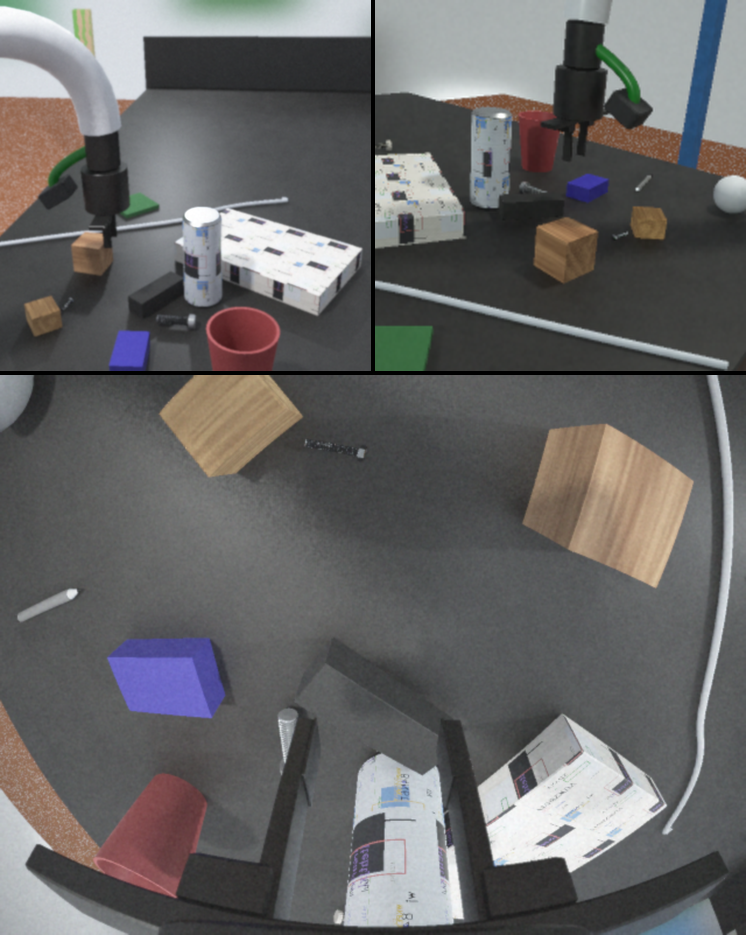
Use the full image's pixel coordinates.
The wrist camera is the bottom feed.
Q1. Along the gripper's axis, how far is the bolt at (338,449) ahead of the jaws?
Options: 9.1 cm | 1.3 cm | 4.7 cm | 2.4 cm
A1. 9.1 cm

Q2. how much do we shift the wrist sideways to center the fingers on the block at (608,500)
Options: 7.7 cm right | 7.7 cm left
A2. 7.7 cm right

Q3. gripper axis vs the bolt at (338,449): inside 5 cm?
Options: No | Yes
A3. No

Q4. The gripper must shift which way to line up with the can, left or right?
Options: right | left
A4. right

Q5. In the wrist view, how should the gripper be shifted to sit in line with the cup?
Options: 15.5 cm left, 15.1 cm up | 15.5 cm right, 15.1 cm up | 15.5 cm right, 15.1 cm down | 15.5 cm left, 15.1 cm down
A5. 15.5 cm left, 15.1 cm down

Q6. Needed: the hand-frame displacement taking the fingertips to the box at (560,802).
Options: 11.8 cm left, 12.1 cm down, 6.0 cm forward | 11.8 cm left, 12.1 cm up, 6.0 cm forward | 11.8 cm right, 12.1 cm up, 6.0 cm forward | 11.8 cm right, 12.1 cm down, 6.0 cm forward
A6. 11.8 cm right, 12.1 cm down, 6.0 cm forward

